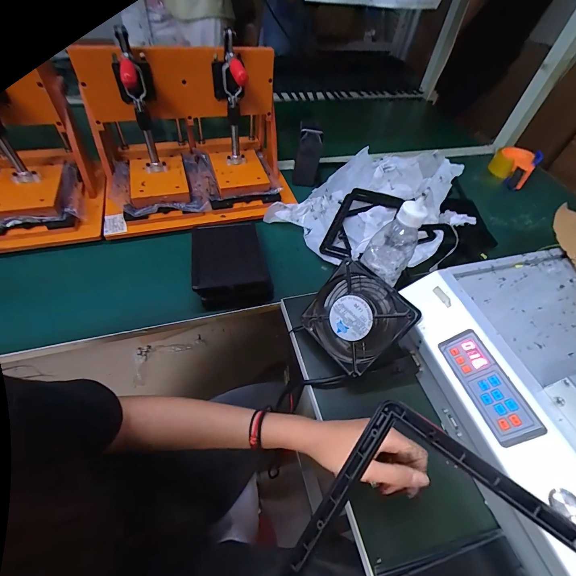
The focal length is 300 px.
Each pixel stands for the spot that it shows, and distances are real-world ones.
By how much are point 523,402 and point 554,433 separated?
0.03 m

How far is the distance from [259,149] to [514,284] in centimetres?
58.7

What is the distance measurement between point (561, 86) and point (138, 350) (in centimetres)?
242.3

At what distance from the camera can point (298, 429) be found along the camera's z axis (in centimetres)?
34.1

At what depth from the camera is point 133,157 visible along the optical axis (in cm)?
62.9

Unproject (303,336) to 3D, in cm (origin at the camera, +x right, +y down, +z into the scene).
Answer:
(2.4, 7.4, 45.8)

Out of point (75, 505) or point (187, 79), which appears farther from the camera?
point (187, 79)

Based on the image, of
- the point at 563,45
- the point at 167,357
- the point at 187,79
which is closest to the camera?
the point at 187,79

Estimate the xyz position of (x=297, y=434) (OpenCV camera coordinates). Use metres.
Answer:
(0.011, 0.165, 0.337)

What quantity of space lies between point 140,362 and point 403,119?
4.760ft

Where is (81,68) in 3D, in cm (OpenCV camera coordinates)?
(-32.2, -34.3, 46.7)

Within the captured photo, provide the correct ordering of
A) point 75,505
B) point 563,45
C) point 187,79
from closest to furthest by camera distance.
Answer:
point 75,505 < point 187,79 < point 563,45

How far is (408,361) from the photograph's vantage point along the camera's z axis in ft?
1.36

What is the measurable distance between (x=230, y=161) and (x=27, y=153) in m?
0.38

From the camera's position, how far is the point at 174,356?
49.14 inches

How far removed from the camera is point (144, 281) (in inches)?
23.82

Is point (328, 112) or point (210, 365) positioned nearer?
point (328, 112)

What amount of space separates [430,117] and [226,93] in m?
1.16

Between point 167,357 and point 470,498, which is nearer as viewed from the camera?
point 470,498

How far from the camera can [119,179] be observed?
1.944 ft

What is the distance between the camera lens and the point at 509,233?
664 mm

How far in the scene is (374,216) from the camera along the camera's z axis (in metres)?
0.60

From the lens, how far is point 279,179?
693mm
